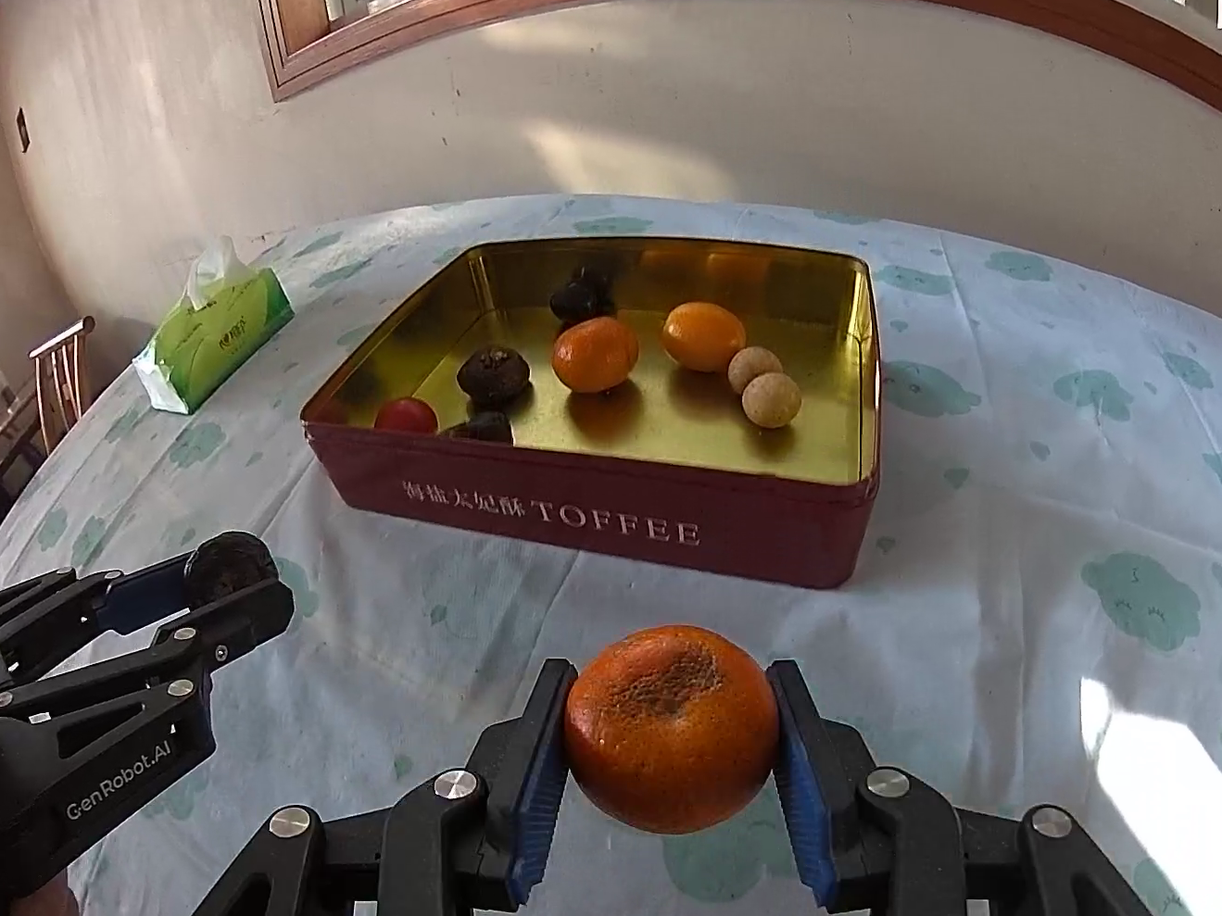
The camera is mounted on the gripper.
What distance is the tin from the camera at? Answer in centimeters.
It's about 20.1 cm away.

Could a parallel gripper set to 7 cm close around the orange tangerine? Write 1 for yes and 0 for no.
1

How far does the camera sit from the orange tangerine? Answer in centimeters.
Somewhere near 8.9 cm.

